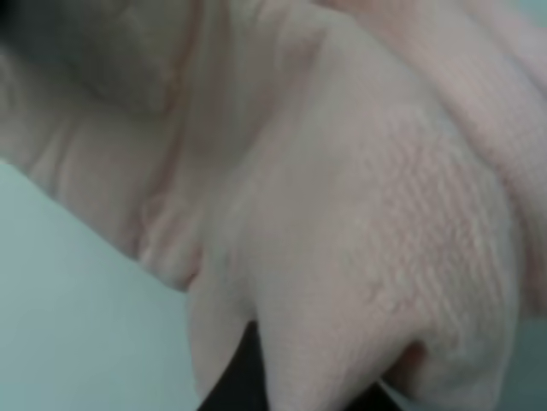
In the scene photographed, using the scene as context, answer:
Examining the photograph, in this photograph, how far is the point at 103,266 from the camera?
0.661ft

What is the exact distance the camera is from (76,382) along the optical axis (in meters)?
0.217

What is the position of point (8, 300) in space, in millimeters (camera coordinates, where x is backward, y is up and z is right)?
(-222, -39, -113)

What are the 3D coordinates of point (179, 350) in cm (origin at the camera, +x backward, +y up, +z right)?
(-19.7, -5.4, -3.6)

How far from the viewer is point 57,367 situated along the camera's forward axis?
0.219 metres

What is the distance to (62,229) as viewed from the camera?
204 millimetres

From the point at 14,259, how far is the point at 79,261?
0.033 metres

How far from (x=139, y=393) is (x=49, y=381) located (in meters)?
0.046

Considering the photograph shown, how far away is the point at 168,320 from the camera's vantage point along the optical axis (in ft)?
0.643

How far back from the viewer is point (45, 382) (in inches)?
8.77

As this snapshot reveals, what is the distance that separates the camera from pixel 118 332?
20.5 centimetres

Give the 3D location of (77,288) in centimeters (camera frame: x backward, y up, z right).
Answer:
(-20.8, -3.2, -7.8)

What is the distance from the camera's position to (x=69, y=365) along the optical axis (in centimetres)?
21.7

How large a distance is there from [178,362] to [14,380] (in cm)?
8.5

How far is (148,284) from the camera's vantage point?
0.196 m

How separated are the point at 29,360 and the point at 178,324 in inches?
3.05
